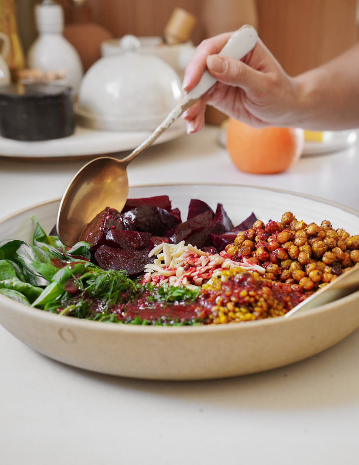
The actual length of the gold spoon located at x=114, y=173 is close to 25.8cm.
The roasted beetroot chunk located at x=122, y=260 sits 60.6cm from the camera.
The distance separating the gold spoon located at x=114, y=173 and the almond flake pile located at x=188, y=266 is roughly 15.0cm.
From the viewpoint of this photo, the gold spoon located at x=114, y=173 is 69.5cm away.
